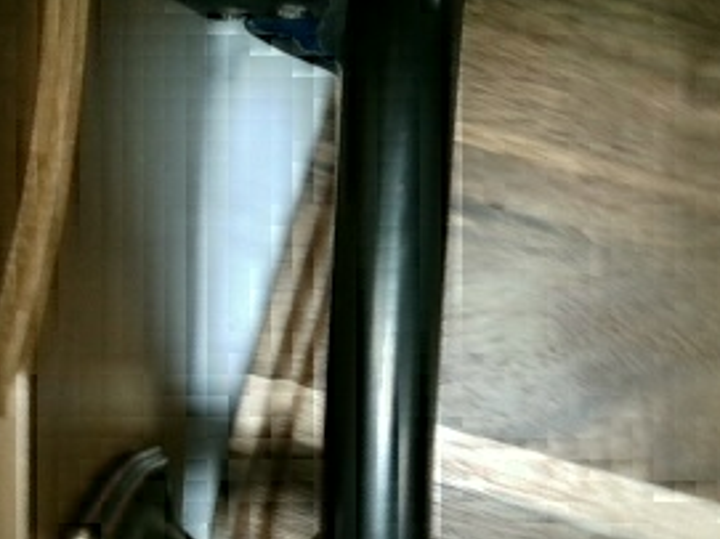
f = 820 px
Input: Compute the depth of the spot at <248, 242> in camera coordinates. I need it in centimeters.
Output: 21.2 centimeters
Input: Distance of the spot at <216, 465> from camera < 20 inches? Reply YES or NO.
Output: YES
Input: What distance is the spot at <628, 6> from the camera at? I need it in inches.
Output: 8.0 inches
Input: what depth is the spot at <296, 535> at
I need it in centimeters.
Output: 21.8 centimeters
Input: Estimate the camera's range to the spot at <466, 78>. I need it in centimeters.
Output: 20.7 centimeters
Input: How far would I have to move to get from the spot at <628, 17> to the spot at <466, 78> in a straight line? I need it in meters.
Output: 0.044 meters
